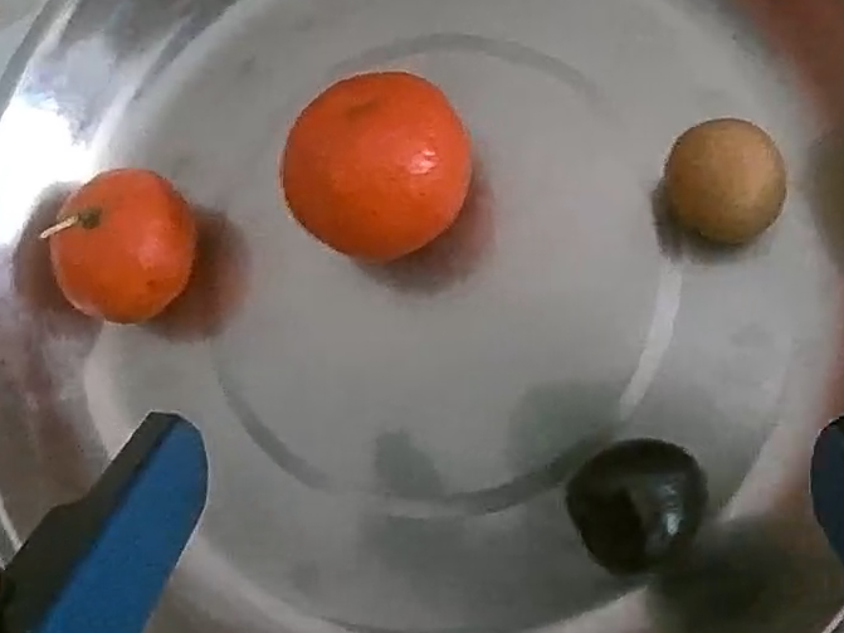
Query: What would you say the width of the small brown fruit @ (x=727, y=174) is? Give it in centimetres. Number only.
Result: 2.5
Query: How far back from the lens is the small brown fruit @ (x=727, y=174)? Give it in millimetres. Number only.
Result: 145
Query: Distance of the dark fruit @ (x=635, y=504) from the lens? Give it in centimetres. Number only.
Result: 13.0
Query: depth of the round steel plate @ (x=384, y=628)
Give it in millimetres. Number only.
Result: 146
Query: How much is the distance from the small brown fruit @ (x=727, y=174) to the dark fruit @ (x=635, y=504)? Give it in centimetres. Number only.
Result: 6.5
